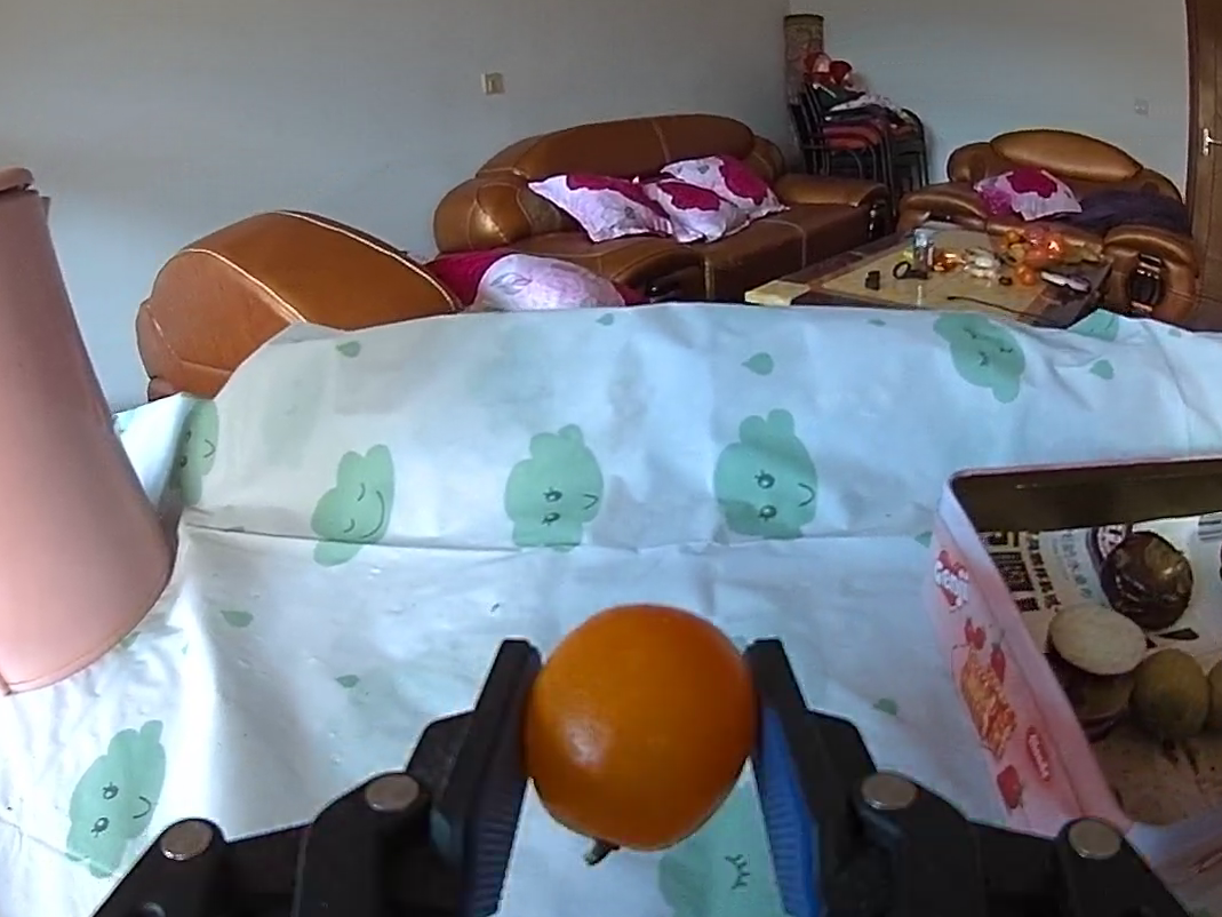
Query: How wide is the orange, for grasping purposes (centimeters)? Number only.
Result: 3.3
